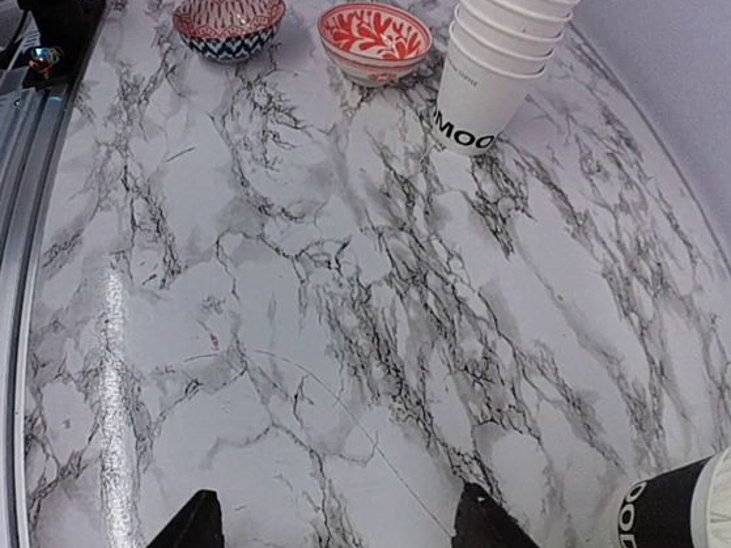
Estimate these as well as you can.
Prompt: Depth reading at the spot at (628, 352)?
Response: 13.4in

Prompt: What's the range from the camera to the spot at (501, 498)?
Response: 10.6in

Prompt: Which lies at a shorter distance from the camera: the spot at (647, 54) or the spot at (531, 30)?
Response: the spot at (531, 30)

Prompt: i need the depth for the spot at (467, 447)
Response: 11.2in

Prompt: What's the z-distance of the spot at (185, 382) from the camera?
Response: 10.7in

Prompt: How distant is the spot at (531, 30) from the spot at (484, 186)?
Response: 6.0in

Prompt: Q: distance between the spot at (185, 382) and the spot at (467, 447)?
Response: 7.6in

